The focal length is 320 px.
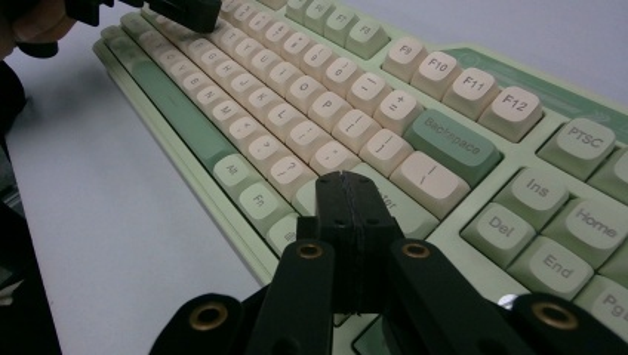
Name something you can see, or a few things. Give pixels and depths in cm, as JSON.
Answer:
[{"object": "Backspace key", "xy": [452, 145], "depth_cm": 13.0}]

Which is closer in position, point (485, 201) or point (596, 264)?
point (596, 264)

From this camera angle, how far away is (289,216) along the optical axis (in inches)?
5.30

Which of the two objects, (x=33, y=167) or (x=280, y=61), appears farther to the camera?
(x=33, y=167)

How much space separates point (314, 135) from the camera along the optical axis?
0.152m

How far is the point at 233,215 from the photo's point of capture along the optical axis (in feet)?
0.480

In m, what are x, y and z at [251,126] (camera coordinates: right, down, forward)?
(-0.032, -0.026, 0.165)

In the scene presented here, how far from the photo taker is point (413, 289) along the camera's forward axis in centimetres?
5.9

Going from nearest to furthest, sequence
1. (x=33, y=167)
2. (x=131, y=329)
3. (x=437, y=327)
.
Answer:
(x=437, y=327) < (x=131, y=329) < (x=33, y=167)

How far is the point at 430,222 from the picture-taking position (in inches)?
4.80

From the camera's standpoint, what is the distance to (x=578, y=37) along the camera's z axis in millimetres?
188

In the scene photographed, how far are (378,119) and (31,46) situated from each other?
0.255 metres

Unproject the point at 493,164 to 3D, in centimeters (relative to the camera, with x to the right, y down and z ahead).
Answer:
(7.2, -0.5, 12.8)

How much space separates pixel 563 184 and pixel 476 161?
0.029 meters

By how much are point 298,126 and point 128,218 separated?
11.7cm

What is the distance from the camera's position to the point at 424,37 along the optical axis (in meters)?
0.215

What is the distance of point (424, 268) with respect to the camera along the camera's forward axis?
64 mm

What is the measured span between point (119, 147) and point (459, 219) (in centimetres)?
21.8
